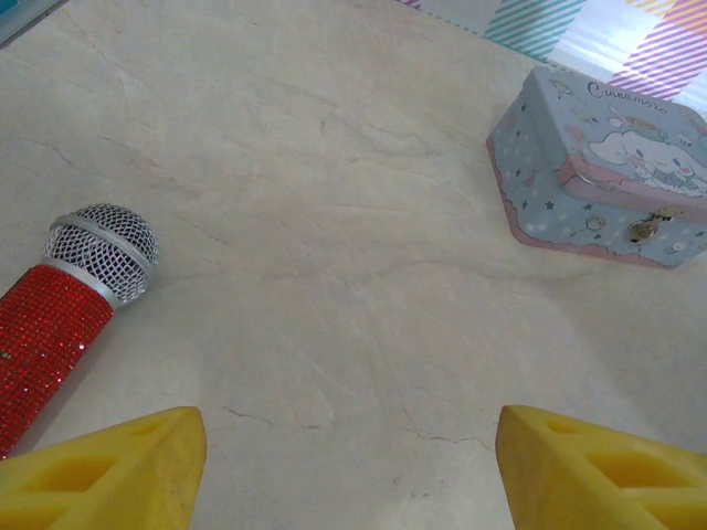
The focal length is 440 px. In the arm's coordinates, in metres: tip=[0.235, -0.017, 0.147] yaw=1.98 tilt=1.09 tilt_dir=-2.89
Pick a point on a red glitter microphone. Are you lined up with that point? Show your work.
Red glitter microphone: pixel (66, 315)
Going straight down, the gripper lands at: (263, 503)
Offset right in the picture ≈ -0.095 m
Offset up in the picture ≈ 0.064 m
Picture right, in the arm's axes = (cos(yaw), sin(yaw)) = (cos(1.98), sin(1.98)) = (-0.398, 0.917)
Picture up, in the arm's axes = (-sin(yaw), cos(yaw)) = (-0.917, -0.398)
Move = offset right × picture right + offset up × picture up = -0.095 × (-0.398, 0.917) + 0.064 × (-0.917, -0.398) = (-0.021, -0.113) m
Target = tip + move = (0.235, -0.017) + (-0.021, -0.113) = (0.214, -0.130) m
Length of the move = √((-0.021)² + (-0.113)²) = 0.115 m
Lined up (within 0.02 m)? 0.115 ≥ 0.02, so no
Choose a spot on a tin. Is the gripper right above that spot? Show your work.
Tin: pixel (608, 178)
Going straight down, the gripper lands at: (263, 503)
Offset right in the picture ≈ 0.197 m
Offset up in the picture ≈ 0.187 m
Picture right, in the arm's axes = (cos(yaw), sin(yaw)) = (cos(1.98), sin(1.98)) = (-0.398, 0.917)
Picture up, in the arm's axes = (-sin(yaw), cos(yaw)) = (-0.917, -0.398)
Move = offset right × picture right + offset up × picture up = 0.197 × (-0.398, 0.917) + 0.187 × (-0.917, -0.398) = (-0.250, 0.106) m
Target = tip + move = (0.235, -0.017) + (-0.250, 0.106) = (-0.015, 0.089) m
Length of the move = √((-0.250)² + 0.106²) = 0.272 m
Lined up (within 0.02 m)? 0.272 ≥ 0.02, so no
